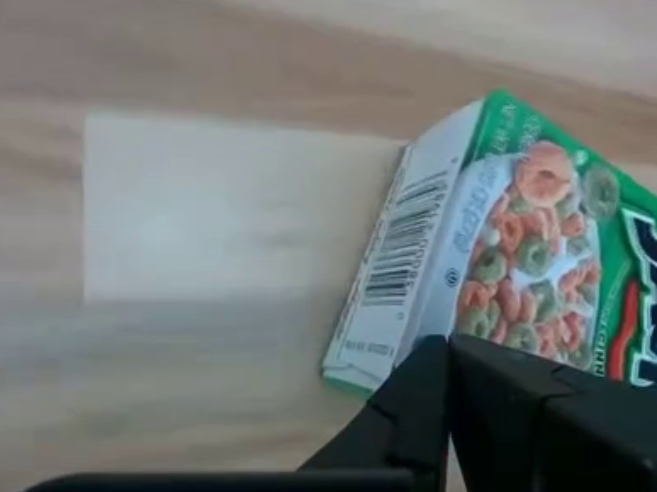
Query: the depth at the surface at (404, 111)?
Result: It's 14.9 centimeters away.
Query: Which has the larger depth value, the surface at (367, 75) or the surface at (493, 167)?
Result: Looks like the surface at (367, 75).
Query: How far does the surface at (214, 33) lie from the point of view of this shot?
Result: About 13.3 centimeters from the camera.
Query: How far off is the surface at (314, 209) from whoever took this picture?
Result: About 13.8 centimeters.
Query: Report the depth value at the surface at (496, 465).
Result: Estimated at 6.7 centimeters.
